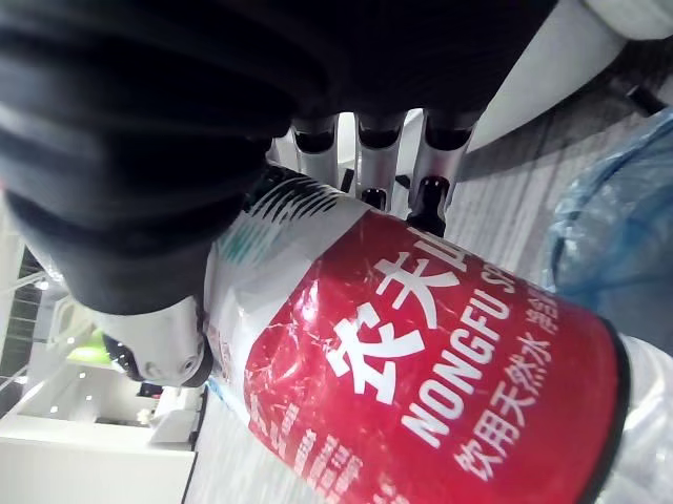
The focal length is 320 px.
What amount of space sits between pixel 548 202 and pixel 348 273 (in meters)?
0.643

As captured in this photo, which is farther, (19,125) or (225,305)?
(225,305)

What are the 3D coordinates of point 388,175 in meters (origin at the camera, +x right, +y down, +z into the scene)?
(0.026, -0.038, 0.136)

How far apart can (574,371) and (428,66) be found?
66mm

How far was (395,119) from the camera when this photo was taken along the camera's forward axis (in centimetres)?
9.6

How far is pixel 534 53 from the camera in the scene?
1.180 ft

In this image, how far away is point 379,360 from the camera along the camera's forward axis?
0.067 metres

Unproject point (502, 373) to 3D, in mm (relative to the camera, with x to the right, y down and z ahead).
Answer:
(35, 22, 64)

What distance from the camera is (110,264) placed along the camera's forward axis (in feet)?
0.172

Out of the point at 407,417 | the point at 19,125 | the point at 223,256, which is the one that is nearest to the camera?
the point at 19,125

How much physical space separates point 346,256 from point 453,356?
3.3cm

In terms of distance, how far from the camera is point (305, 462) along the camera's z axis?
7.4 cm

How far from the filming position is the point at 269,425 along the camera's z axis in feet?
0.253

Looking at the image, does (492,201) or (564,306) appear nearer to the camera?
(564,306)

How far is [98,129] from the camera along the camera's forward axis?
39 millimetres

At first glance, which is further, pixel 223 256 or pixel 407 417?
pixel 223 256

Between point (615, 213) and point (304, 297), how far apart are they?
0.977ft

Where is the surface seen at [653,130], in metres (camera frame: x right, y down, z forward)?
(0.220, -0.091, 0.209)

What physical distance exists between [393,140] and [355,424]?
97 mm

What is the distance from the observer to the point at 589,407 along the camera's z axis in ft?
0.197

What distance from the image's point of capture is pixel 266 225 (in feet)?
0.280

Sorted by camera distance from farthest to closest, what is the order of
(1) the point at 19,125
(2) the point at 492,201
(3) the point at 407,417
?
1. (2) the point at 492,201
2. (3) the point at 407,417
3. (1) the point at 19,125
